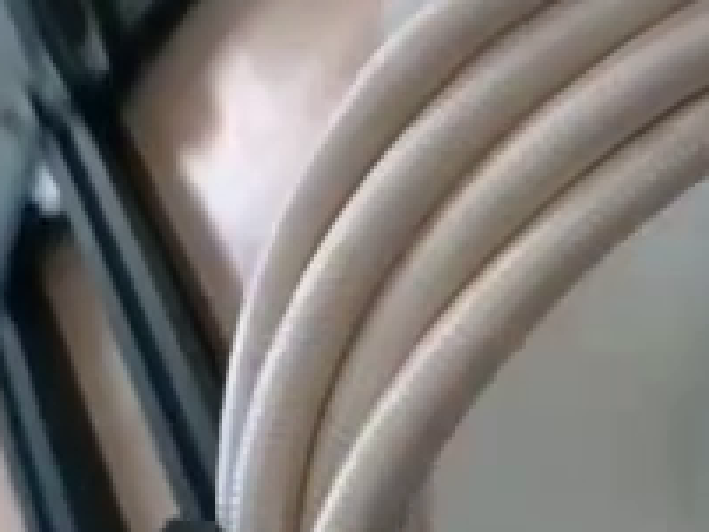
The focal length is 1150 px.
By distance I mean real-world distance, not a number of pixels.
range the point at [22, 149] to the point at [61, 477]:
11 centimetres
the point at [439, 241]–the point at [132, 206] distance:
24 centimetres
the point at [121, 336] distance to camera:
31 centimetres
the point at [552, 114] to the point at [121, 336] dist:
22 centimetres
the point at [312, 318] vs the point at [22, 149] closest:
the point at [312, 318]
